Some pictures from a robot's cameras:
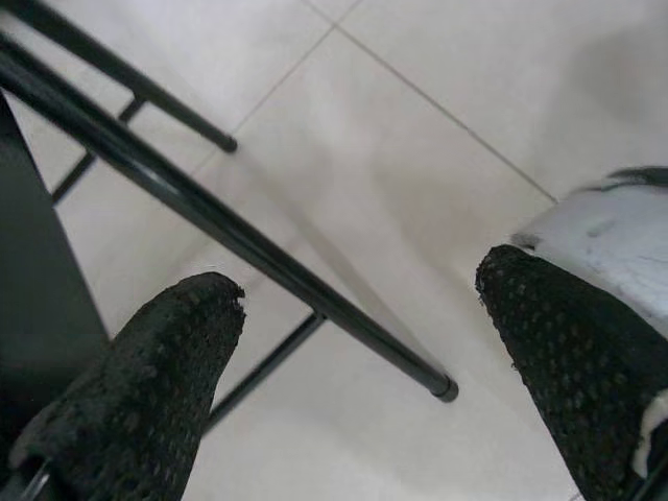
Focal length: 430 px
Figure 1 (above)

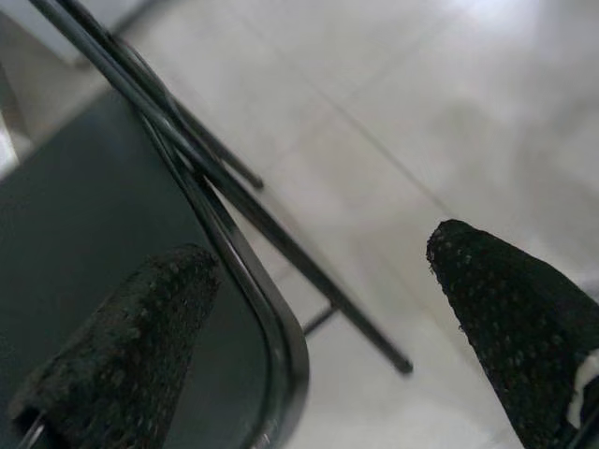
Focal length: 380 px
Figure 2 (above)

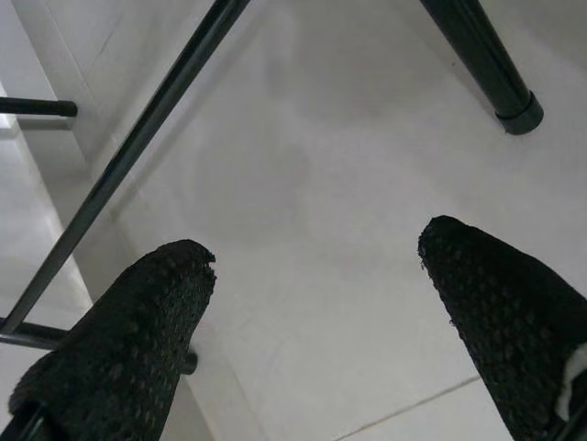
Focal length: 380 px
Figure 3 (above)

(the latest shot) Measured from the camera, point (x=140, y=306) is three inches away.
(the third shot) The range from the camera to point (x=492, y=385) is three inches.
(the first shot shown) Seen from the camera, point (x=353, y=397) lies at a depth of seventeen inches.
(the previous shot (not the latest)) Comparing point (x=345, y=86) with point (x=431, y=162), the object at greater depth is point (x=345, y=86).
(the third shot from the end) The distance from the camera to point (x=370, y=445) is seventeen inches.
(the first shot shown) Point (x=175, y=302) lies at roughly three inches from the camera.
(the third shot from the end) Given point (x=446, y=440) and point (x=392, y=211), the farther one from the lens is point (x=392, y=211).
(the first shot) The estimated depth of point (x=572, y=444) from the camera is three inches.
